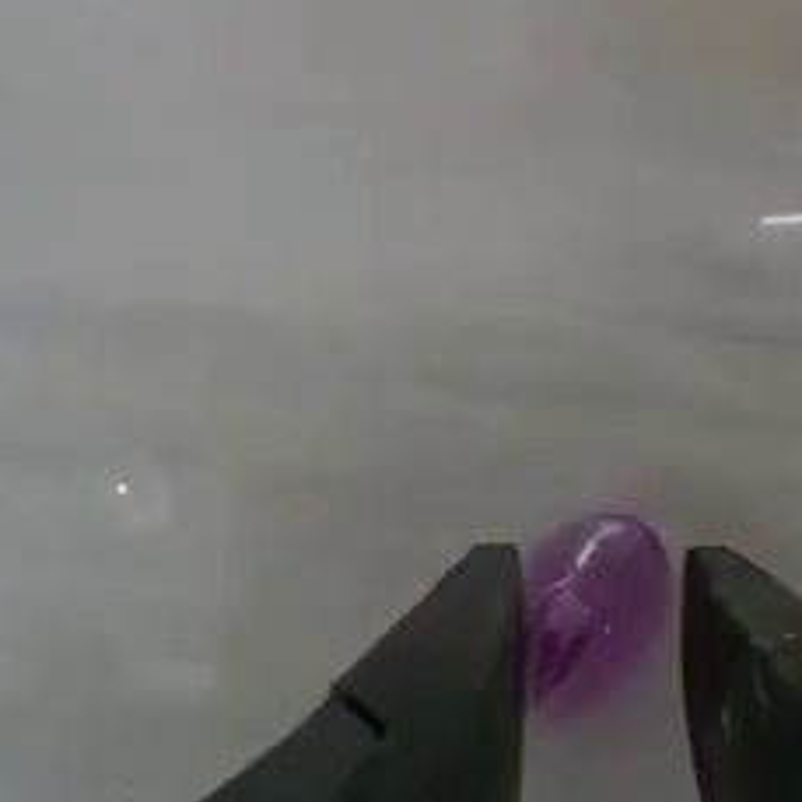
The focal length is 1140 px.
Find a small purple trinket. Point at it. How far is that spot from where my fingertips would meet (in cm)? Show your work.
Where the fingertips would meet: at (625, 615), depth ≈ 10.9 cm
Small purple trinket: at (600, 562), depth ≈ 11.6 cm
Forward = object depth - fingertip depth = 11.6 - 10.9 = 0.7 cm
Right of the fingertips ≈ -0.2 cm
Down from the fingertips ≈ -0.4 cm
Distance = √(forward² + right² + down²) = √(0.7² + (-0.2)² + (-0.4)²) = 0.8 cm
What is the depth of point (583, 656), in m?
0.117
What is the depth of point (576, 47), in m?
0.115
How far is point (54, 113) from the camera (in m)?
0.124
